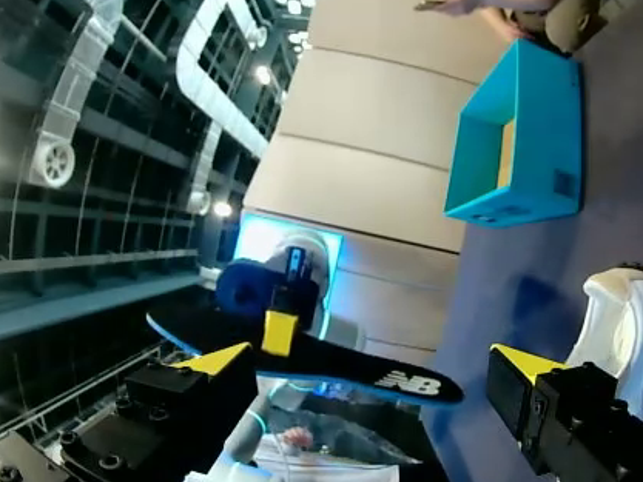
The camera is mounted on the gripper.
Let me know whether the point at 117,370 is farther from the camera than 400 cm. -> yep
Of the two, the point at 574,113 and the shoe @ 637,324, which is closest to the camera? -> the shoe @ 637,324
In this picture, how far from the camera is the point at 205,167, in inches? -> 242.5 in
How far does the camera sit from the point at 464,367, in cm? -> 73.2 cm
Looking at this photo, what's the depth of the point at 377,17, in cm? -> 212.1 cm
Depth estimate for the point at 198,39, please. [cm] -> 441.4 cm
